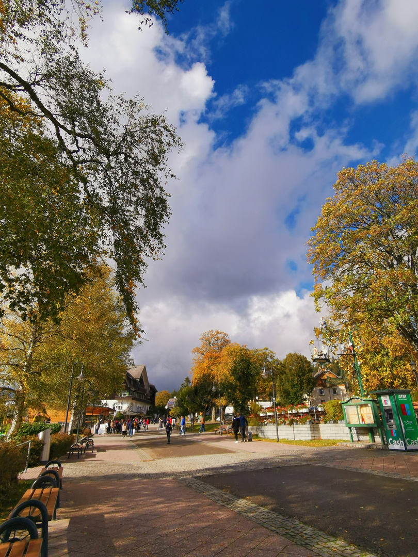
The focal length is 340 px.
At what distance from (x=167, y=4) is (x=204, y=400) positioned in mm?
37279

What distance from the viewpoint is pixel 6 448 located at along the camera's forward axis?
7332 mm

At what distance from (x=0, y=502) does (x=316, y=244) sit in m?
17.7

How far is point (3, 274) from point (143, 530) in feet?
17.4

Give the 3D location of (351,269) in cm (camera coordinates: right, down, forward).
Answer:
(753, -45, 1798)

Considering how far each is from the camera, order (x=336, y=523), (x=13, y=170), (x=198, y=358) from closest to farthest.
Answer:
(x=336, y=523) → (x=13, y=170) → (x=198, y=358)

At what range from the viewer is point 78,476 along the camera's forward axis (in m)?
10.7

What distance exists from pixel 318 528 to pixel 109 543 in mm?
2960

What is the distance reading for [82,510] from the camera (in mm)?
6359

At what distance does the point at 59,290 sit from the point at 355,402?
550 inches

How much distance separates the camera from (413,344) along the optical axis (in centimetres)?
1700

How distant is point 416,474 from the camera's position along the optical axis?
8492 millimetres

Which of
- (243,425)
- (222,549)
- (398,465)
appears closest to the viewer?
(222,549)

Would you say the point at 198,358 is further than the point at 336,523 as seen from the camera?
Yes

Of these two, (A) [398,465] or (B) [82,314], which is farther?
(B) [82,314]

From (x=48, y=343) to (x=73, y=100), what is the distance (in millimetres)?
17586

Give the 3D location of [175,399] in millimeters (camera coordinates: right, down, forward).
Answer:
(-5487, 19727, 55344)

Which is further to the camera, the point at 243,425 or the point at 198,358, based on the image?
the point at 198,358

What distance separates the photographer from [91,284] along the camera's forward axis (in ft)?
31.6

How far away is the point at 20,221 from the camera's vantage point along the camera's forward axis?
21.9 ft

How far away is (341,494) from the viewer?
6.85 metres

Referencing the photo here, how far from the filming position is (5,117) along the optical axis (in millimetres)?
7898

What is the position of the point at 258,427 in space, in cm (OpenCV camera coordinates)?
(368, 1111, 2544)
